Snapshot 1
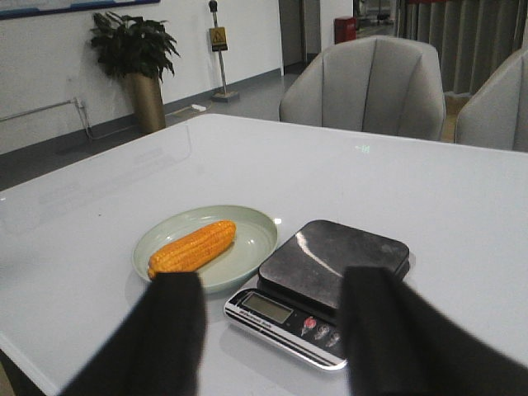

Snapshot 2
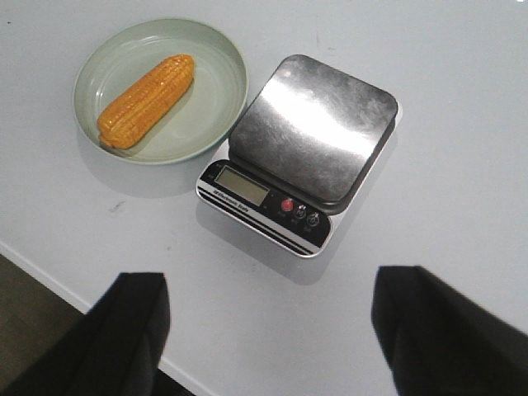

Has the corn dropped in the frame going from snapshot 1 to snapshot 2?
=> No
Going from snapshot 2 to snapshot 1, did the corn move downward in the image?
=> Yes
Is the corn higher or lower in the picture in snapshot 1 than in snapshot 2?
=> Lower
